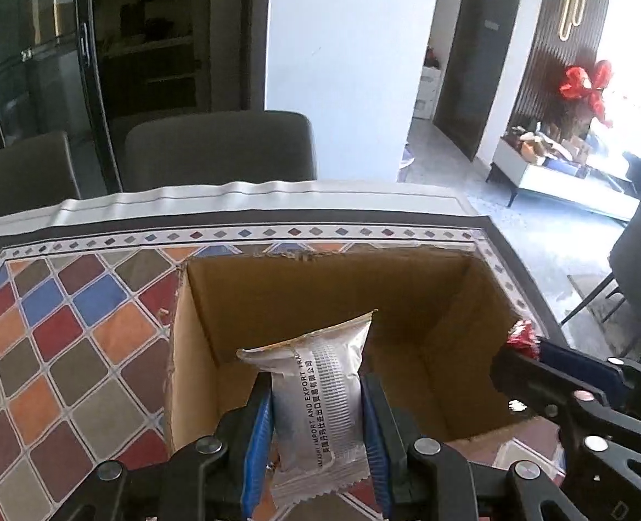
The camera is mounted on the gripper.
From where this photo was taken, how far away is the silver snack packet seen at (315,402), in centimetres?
Approximately 9.6 centimetres.

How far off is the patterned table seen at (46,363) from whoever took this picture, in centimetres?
Roughly 28.9 centimetres.

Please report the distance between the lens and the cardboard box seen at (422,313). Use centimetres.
That's 30.1 centimetres.

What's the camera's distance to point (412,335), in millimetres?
The camera is 327 millimetres from point (412,335).

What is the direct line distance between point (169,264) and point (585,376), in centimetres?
Straight line: 45.2 centimetres.

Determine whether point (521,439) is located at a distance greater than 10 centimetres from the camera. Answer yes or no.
yes

